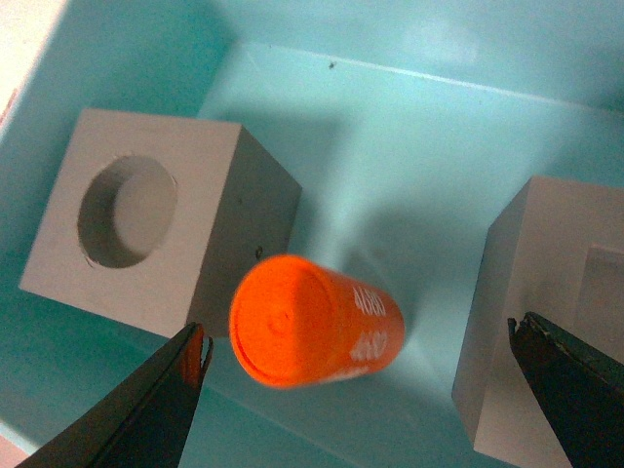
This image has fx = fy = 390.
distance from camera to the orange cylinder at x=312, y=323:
11 centimeters
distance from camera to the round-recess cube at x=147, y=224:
18 centimeters
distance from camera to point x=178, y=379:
8 centimeters
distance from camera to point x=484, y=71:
21 centimeters
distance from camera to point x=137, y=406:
7 centimeters
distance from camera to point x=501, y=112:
21 centimeters
